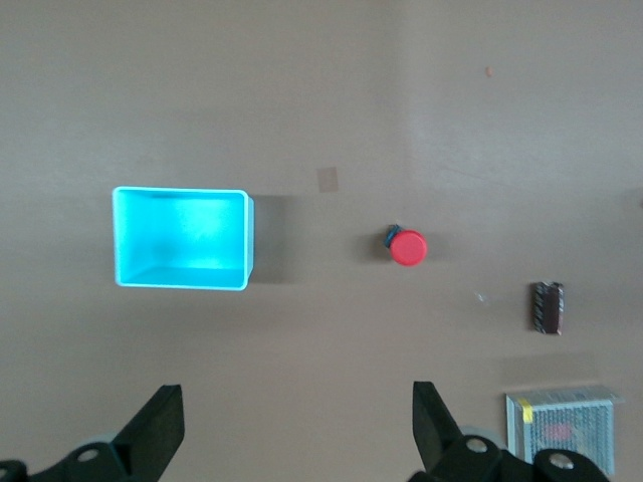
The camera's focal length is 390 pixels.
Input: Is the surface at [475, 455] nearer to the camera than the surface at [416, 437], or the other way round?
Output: The surface at [475, 455]
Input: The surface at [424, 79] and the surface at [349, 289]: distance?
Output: 26.9cm
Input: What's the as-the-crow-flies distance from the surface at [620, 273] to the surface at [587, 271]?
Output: 4.2cm
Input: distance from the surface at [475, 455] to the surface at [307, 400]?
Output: 43.8cm
